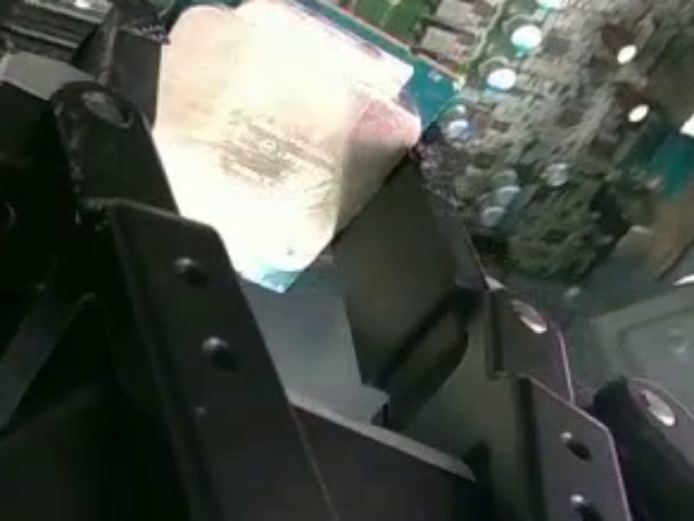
In the real scene, the surface at <226, 103> and the surface at <165, 58> are separated by 1.2 cm, point to point.
The estimated depth of the surface at <81, 355> from the camera is 8.8 cm.
The camera is separated from the surface at <226, 103> by 14.0 cm.
